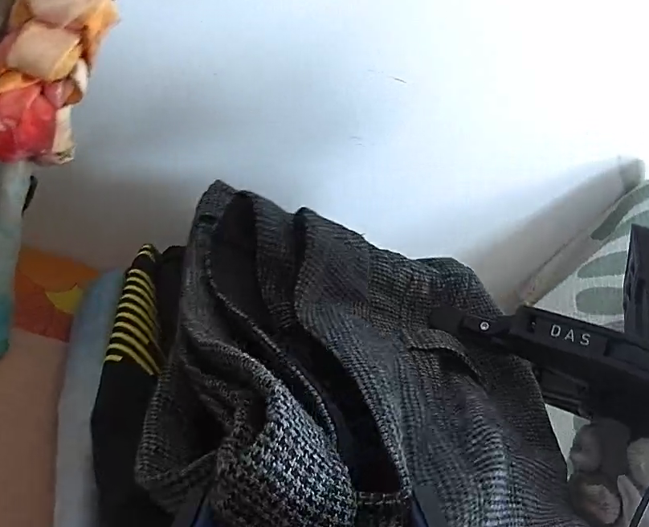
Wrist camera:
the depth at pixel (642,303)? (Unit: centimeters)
22.5 cm

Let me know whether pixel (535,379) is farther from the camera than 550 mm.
no

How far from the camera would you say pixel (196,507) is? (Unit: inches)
3.7 in

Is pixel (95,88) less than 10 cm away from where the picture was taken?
no

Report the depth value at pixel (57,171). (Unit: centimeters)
28.9 cm

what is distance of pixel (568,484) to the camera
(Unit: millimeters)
202 mm

